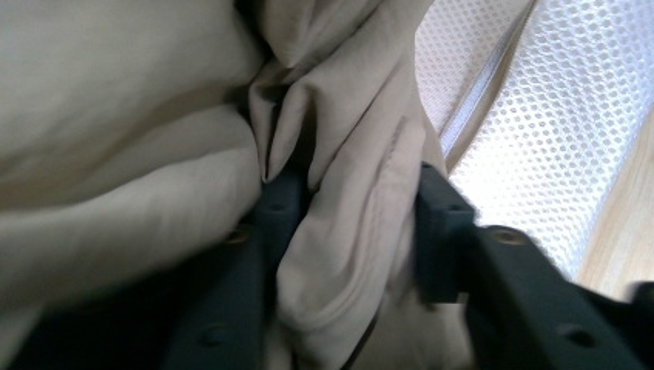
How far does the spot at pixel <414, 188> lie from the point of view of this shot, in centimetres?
In this image, the depth of the spot at pixel <414, 188> is roughly 8.5 cm.
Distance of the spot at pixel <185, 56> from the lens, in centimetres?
From where the picture was taken, the spot at pixel <185, 56> is about 6.3 cm away.
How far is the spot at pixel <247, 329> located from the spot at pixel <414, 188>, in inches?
The straight-line distance between the spot at pixel <247, 329> and the spot at pixel <414, 188> is 2.1 in.
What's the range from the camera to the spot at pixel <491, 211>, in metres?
Measured from the camera, the spot at pixel <491, 211> is 0.144 m away.
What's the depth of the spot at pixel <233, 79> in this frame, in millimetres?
In camera coordinates, the spot at pixel <233, 79> has a depth of 77 mm.
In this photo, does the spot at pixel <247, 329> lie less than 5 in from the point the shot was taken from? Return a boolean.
true
